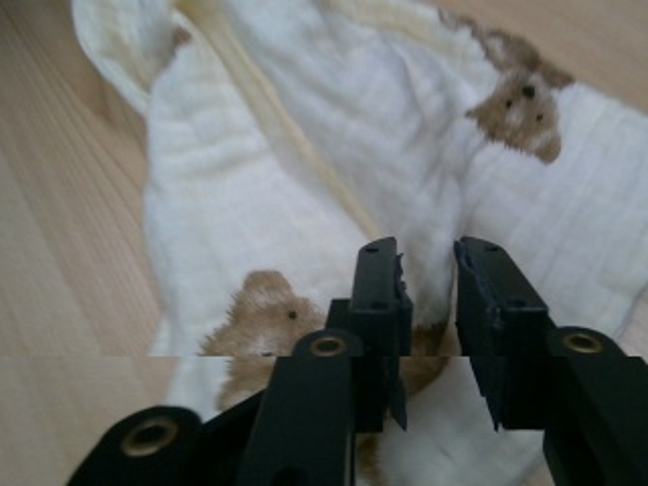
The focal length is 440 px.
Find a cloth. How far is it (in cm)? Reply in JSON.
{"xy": [363, 120], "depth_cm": 13.0}
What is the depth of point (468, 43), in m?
0.169
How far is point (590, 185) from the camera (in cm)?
15.1
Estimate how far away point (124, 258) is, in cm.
14.8
